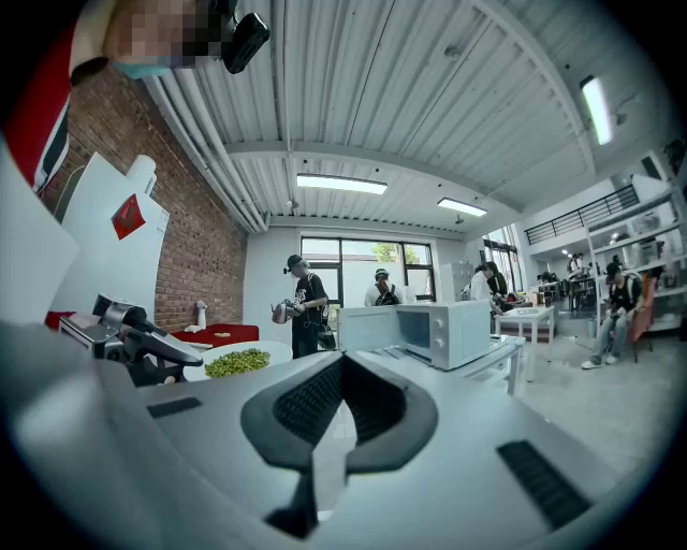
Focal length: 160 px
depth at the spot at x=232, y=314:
2.08 m
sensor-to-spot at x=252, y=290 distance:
2.58 m
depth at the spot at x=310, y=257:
3.11 m
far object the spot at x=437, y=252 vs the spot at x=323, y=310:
the spot at x=437, y=252
